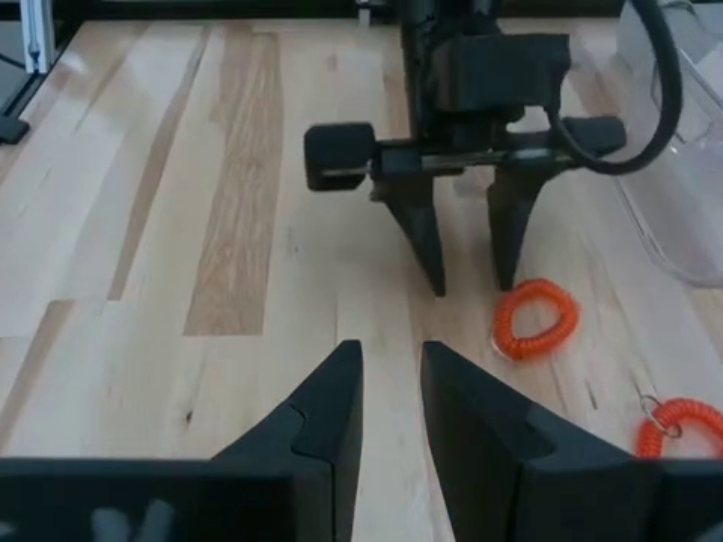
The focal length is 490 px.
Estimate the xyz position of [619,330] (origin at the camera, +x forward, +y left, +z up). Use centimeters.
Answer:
(29.1, -15.2, -3.5)

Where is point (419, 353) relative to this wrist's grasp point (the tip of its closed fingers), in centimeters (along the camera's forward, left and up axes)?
(16.9, -2.6, -2.7)

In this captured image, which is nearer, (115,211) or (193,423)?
(193,423)

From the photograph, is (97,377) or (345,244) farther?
(345,244)

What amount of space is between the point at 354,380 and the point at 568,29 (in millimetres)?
571

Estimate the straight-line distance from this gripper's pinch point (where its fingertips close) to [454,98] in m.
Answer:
0.15

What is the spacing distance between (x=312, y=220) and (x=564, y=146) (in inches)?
6.48

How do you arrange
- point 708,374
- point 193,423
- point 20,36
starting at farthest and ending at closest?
1. point 20,36
2. point 708,374
3. point 193,423

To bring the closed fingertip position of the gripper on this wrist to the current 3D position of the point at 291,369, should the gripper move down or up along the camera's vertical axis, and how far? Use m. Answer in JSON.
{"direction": "down", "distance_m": 0.035}

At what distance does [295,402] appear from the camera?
74 mm

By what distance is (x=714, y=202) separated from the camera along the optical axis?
14.31 inches

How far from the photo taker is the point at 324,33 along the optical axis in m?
0.51

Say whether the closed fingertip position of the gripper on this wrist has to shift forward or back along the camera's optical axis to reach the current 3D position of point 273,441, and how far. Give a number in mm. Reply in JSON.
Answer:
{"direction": "back", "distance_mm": 48}

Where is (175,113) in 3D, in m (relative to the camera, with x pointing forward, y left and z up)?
(0.418, 0.162, 0.136)

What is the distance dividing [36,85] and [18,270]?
0.768 ft

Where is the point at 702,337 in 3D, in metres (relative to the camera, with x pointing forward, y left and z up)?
(0.289, -0.199, -0.039)

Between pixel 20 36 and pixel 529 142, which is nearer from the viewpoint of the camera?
pixel 529 142

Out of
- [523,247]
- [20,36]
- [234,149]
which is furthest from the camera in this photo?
[20,36]

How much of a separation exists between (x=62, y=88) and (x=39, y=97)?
0.02 meters

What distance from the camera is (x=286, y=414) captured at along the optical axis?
0.07m

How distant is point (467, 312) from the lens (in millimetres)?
296

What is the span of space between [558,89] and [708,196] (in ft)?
0.72

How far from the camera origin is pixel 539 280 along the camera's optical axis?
1.000ft

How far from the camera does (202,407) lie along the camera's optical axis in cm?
25.3

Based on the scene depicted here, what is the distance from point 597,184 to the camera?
0.37m

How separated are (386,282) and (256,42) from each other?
0.33 m

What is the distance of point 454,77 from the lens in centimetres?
22.2
